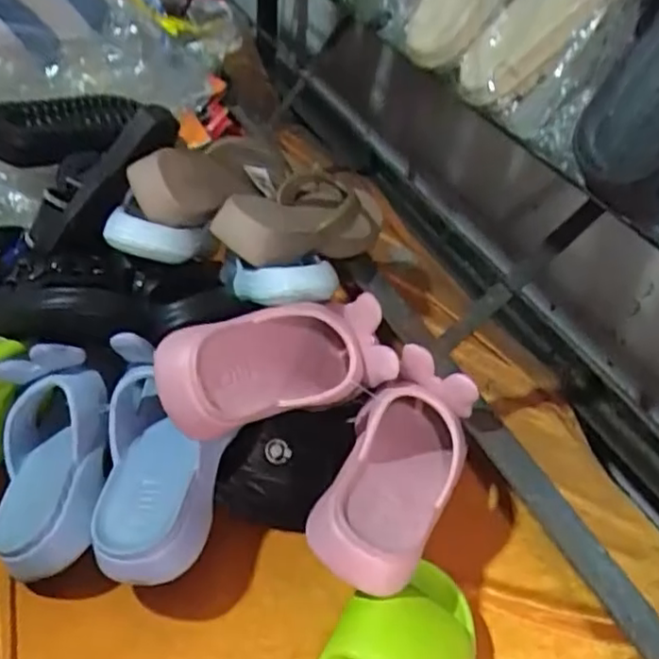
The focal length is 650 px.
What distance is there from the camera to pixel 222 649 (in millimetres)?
513

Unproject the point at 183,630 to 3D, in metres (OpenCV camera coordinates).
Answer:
(-0.120, 0.248, 0.525)

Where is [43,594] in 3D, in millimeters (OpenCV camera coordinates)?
(-239, 221, 531)

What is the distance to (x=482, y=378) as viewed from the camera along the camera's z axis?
2.473 feet

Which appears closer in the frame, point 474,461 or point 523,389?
point 474,461

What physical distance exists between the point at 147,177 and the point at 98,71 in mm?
660

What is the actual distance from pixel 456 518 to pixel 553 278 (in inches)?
15.66

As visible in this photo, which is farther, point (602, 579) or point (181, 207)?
point (181, 207)

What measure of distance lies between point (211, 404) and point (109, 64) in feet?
3.113

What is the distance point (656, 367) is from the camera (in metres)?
0.786

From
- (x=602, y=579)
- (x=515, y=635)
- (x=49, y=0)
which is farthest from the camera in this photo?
(x=49, y=0)

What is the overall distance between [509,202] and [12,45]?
900 mm

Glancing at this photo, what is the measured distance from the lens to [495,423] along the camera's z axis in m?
0.571

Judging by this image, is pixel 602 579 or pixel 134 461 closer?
pixel 602 579

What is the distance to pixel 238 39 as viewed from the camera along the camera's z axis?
1.393 metres

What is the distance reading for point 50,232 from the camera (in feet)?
2.177

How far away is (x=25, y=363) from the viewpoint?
0.577 m

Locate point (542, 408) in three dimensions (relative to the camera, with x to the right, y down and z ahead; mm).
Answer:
(239, 89, 734)

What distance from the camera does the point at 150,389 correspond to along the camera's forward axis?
2.003 feet

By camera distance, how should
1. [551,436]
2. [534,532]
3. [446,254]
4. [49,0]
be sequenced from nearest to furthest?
[534,532] → [551,436] → [446,254] → [49,0]

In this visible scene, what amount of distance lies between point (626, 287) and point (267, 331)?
0.481m

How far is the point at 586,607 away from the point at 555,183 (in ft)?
1.708

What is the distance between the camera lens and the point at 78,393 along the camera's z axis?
56.8 centimetres
